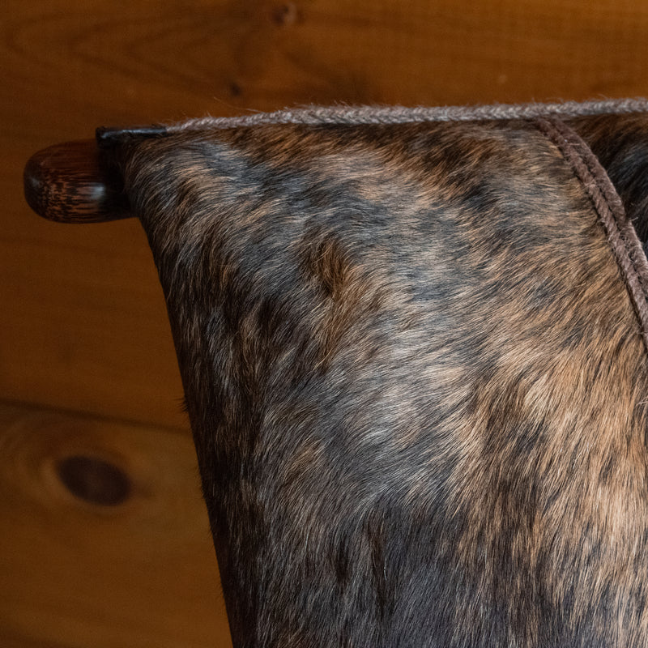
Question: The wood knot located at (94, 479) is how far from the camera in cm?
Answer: 40.6 cm or so.

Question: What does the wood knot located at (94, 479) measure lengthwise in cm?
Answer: My estimate is 3.0 cm.

